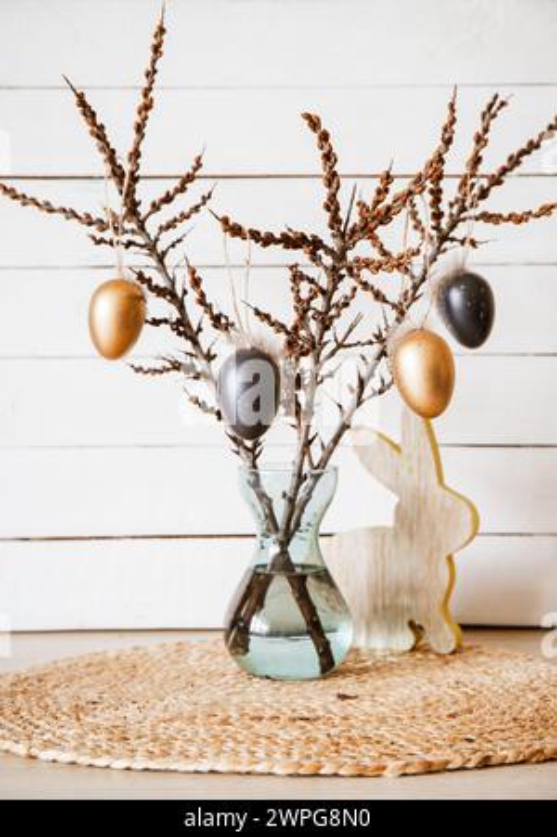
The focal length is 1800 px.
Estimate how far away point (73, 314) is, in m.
1.435
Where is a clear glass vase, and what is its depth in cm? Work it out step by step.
Position in the image: (288, 583)
Edge pixels: (286, 470), (288, 678)
Size in the image = sqrt((288 - 286)^2 + (678 - 470)^2) = 208 px
True size ≈ 14.2 cm
Distance = focal length * true size / size in the image = 1800 * 14.2 / 208 = 122.9 cm
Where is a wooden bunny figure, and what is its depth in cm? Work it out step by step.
Position in the image: (407, 548)
Edge pixels: (398, 650), (411, 412)
Size in the image = sqrt((411 - 398)^2 + (650 - 412)^2) = 238 px
True size ≈ 17.4 cm
Distance = focal length * true size / size in the image = 1800 * 17.4 / 238 = 131.6 cm
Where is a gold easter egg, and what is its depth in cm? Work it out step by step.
Position in the image: (424, 372)
Edge pixels: (416, 329), (433, 416)
Size in the image = sqrt((433 - 416)^2 + (416 - 329)^2) = 89 px
True size ≈ 5.7 cm
Distance = focal length * true size / size in the image = 1800 * 5.7 / 89 = 115.3 cm
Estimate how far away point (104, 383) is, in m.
1.437
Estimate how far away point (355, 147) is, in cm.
143.1
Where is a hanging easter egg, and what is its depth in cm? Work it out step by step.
Position in the image: (249, 392)
Edge pixels: (249, 440), (251, 347)
Size in the image = sqrt((251 - 249)^2 + (440 - 347)^2) = 93 px
True size ≈ 6.1 cm
Distance = focal length * true size / size in the image = 1800 * 6.1 / 93 = 118.1 cm
